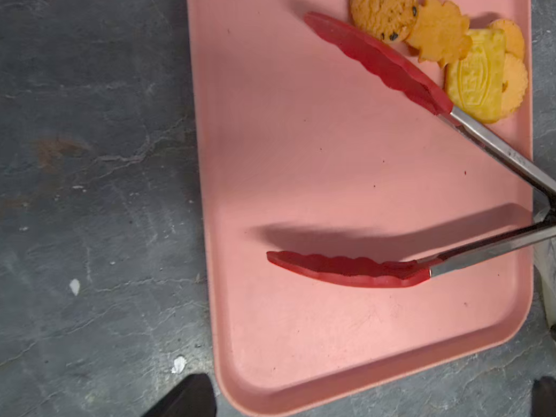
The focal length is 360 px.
> Quick one: depth of the pink tray near (294, 326) in inches? Roughly is fine. Spell it out.
eight inches
> Quick one: depth of point (356, 74) in inches? Roughly is fine. Spell it out.
eight inches
> Quick one: depth of the cookies near (384, 3) in inches? Roughly is fine. Spell it out.
eight inches
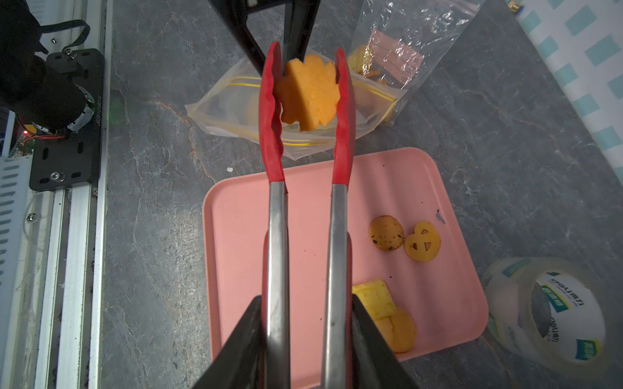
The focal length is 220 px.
> Quick one: depth of the pink label near (395, 56) in inches? Roughly is fine. Spell it out.
eleven inches
> Quick one: depth of the tape roll near (545, 310) in inches? Roughly is fine. Spell it out.
ten inches
> Quick one: depth of the pink tray near (235, 236) in inches? Roughly is fine. Spell it out.
ten inches
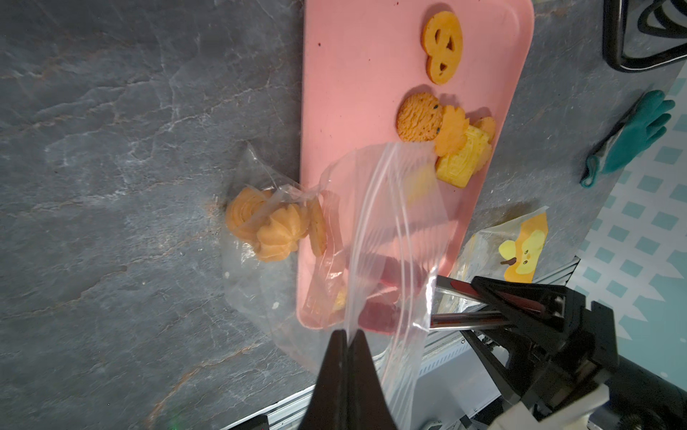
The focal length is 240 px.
> Quick one: depth of the pink tray near (353, 75) in inches? Roughly is fine. Spell it out.
seven inches
> Quick one: depth of point (224, 81) in inches? Roughly is fine. Spell it out.
six inches
> Quick one: depth of point (454, 135) in inches? Roughly is fine. Spell it out.
nine inches
